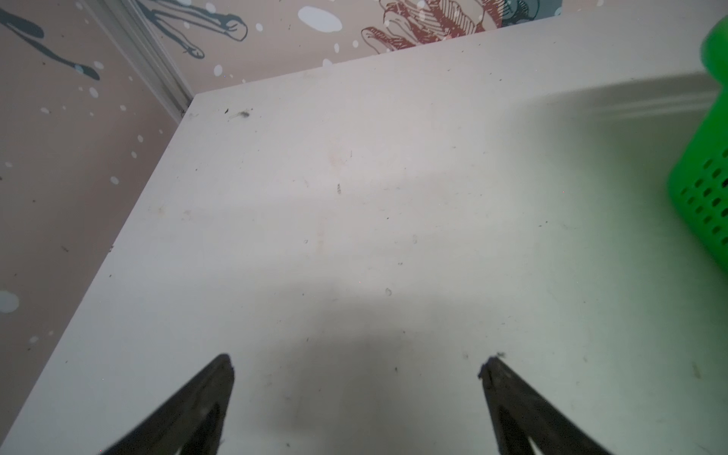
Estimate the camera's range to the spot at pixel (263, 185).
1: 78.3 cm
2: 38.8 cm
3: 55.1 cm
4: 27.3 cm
4: 27.3 cm

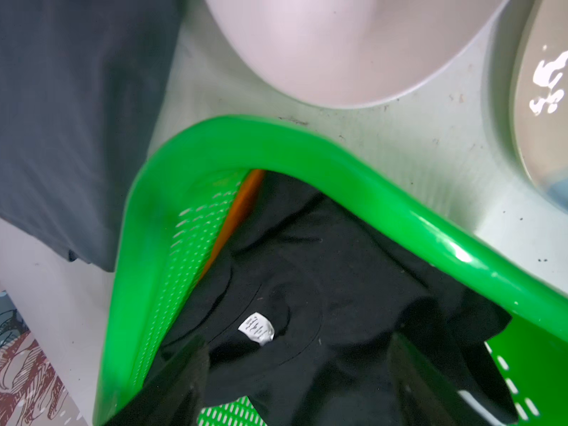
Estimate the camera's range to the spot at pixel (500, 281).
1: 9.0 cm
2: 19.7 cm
1: 9.0 cm

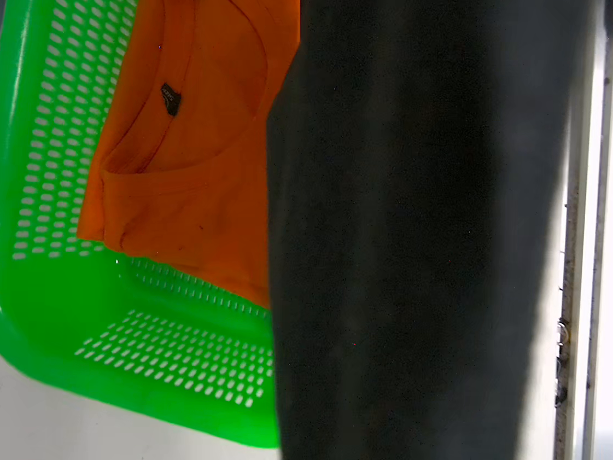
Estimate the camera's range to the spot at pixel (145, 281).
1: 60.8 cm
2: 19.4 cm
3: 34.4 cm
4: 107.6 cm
3: 34.4 cm

